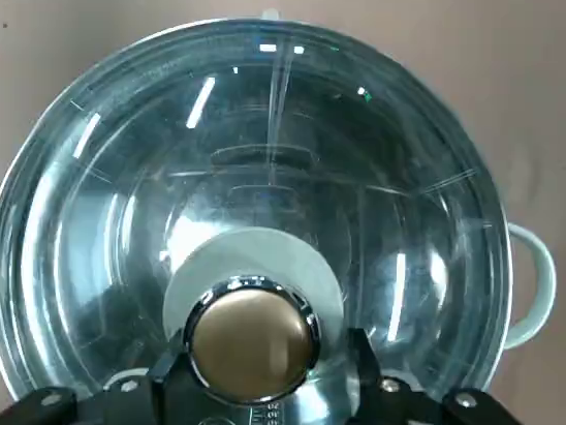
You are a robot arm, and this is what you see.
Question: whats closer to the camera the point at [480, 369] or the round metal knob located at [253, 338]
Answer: round metal knob located at [253, 338]

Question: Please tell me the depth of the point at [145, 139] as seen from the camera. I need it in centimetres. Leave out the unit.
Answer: 20.0

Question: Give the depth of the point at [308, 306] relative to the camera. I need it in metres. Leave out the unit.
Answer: 0.130

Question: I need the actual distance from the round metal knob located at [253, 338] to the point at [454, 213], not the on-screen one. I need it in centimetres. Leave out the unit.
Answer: 11.8

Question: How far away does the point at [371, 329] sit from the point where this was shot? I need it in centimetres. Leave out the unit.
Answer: 22.5

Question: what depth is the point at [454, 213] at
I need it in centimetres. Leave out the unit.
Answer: 18.9

